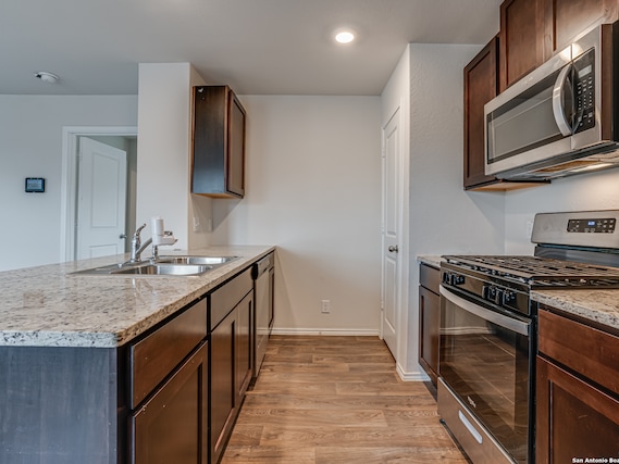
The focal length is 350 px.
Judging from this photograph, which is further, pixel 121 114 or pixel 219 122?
pixel 121 114

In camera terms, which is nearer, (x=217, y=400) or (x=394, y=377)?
(x=217, y=400)

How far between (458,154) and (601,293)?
1518mm

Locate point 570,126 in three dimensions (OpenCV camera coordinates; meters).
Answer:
(0.96, -0.39, 1.24)

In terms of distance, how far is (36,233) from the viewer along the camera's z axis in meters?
3.41

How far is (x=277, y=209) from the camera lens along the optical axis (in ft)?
11.0

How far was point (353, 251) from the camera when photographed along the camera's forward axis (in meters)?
3.33

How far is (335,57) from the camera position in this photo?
2553mm

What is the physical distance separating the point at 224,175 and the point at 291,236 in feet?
3.10

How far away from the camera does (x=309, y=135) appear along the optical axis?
3335 millimetres

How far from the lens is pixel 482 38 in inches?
90.1

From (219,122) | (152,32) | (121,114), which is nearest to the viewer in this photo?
(152,32)

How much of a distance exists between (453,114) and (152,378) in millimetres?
2349

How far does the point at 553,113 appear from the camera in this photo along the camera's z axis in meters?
1.36

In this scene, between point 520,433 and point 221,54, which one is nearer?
point 520,433

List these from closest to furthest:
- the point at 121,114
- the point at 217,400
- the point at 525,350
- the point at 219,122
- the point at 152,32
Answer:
the point at 525,350 < the point at 217,400 < the point at 152,32 < the point at 219,122 < the point at 121,114

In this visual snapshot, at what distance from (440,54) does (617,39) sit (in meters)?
1.36

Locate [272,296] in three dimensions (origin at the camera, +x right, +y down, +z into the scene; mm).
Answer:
(-339, 594, 3205)

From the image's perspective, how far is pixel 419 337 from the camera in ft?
7.68

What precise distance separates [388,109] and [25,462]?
2984 millimetres

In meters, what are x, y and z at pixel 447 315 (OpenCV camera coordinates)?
(0.71, 0.43, 1.75)

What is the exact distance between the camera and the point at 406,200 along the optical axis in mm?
2387

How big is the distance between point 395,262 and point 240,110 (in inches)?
75.0
